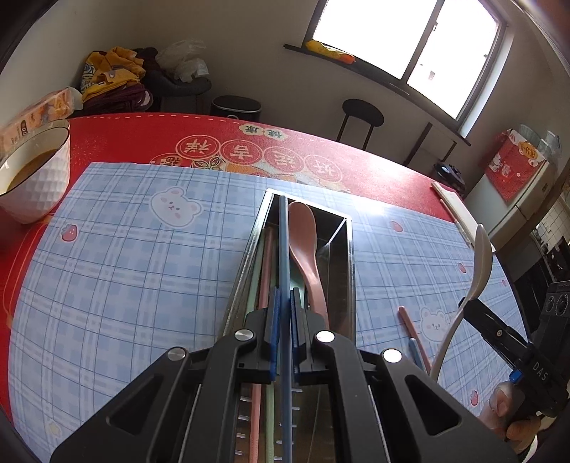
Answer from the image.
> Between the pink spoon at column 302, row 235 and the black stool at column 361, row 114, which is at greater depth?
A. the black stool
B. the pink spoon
A. the black stool
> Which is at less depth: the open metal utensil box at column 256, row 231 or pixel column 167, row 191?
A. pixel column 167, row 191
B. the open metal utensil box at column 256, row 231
B. the open metal utensil box at column 256, row 231
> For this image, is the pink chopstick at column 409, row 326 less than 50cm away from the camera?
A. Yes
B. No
A. Yes
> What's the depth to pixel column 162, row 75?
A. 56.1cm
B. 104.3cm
A. 56.1cm
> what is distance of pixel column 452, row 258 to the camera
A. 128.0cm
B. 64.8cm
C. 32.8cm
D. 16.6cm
C. 32.8cm
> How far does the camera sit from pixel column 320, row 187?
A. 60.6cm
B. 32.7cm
B. 32.7cm
